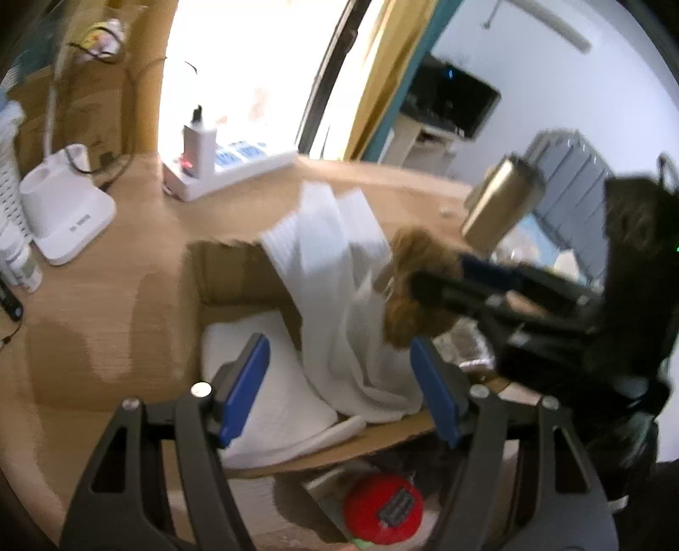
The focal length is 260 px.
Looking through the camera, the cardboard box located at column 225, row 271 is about 0.159 m away.
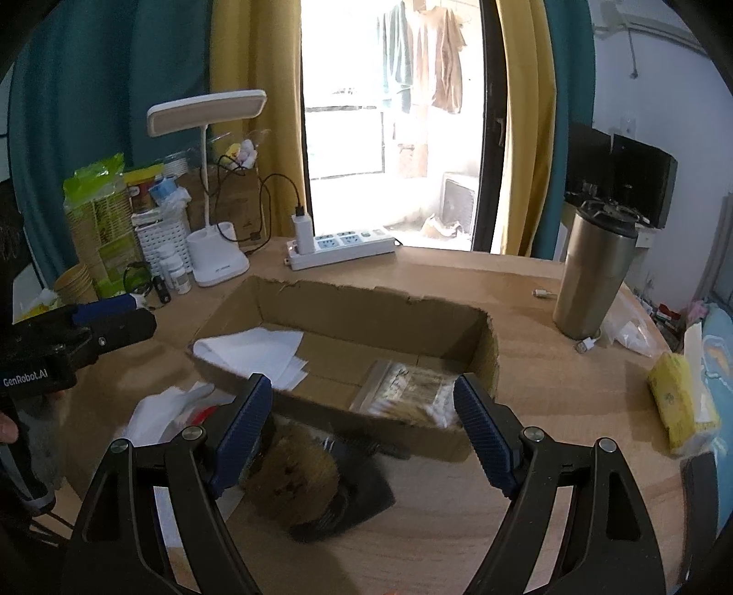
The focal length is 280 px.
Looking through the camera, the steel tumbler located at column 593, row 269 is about 0.237 m away.
